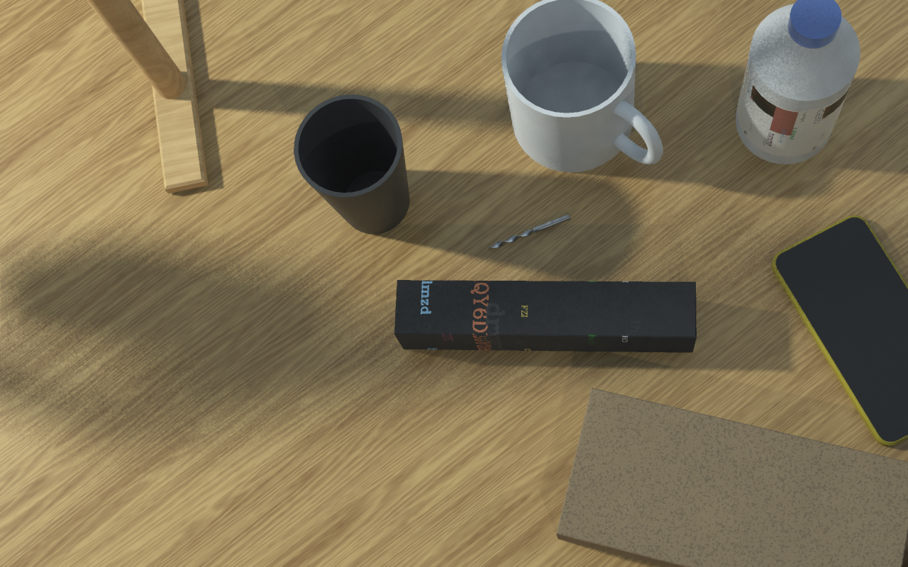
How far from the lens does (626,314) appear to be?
897 millimetres

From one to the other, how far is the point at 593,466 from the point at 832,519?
0.15 metres

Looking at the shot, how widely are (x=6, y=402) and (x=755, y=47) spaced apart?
56.7 centimetres

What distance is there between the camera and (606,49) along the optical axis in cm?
95.6

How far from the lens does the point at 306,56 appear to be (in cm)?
102.4

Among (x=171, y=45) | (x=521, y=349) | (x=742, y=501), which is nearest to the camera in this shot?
(x=742, y=501)

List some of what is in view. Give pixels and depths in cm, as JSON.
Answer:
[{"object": "cup", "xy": [355, 161], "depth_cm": 96.9}, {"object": "box", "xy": [546, 315], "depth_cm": 90.3}]

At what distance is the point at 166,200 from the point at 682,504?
0.43m

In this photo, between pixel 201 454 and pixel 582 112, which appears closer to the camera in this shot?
pixel 582 112

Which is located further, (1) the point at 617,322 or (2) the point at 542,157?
(2) the point at 542,157

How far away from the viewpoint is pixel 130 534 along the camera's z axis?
93.8 cm

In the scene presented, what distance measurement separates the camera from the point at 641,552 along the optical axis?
0.86 metres

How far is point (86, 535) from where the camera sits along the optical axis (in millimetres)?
941

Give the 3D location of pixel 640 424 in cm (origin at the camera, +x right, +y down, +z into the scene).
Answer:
(12.0, 9.1, 88.6)

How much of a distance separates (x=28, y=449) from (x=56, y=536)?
0.07 m

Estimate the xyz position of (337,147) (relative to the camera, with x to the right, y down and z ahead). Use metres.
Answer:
(-0.080, -0.093, 0.940)

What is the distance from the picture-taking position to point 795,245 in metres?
0.94

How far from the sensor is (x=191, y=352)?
969mm
